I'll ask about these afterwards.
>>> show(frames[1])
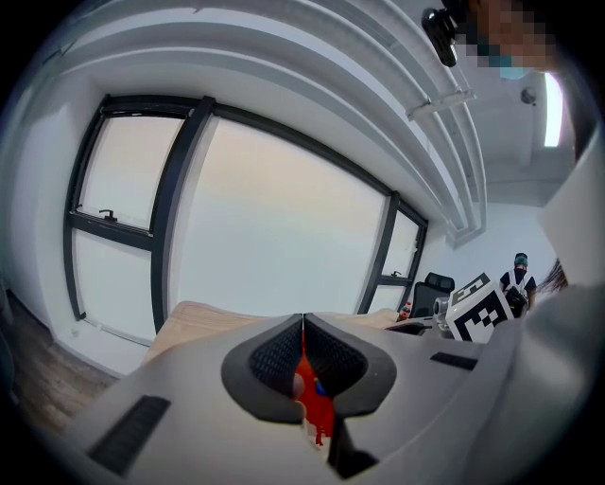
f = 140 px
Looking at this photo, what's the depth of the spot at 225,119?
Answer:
66.0 cm
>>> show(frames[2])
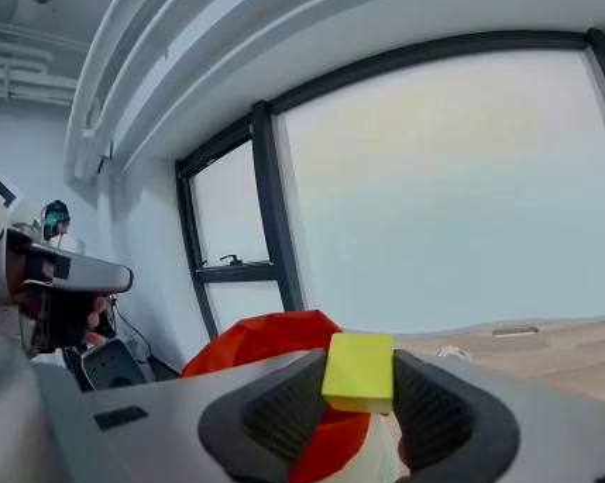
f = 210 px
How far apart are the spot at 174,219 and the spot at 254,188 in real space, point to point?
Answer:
84.0 cm
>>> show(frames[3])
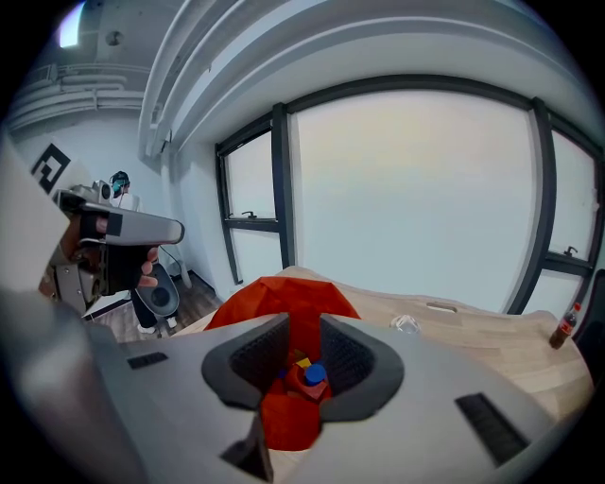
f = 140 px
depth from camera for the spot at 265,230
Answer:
117.8 cm
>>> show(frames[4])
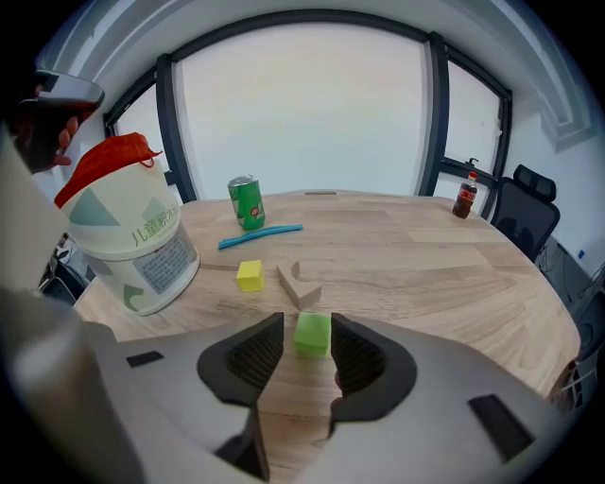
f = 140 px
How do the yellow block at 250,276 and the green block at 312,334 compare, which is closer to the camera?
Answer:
The green block
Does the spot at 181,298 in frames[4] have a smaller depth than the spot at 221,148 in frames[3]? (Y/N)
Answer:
Y
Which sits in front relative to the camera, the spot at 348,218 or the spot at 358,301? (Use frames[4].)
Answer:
The spot at 358,301
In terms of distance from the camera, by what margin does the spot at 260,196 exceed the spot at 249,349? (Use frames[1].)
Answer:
77.9 cm
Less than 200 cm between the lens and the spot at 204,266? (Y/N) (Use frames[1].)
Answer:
Y
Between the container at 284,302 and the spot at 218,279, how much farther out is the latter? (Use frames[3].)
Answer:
142.2 cm
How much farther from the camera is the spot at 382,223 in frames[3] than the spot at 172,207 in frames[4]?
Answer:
56.6 cm
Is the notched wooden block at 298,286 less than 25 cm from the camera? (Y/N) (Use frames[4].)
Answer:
Y
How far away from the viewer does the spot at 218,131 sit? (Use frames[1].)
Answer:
67.1 cm
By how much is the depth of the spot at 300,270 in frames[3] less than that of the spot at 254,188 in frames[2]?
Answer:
50.8 cm
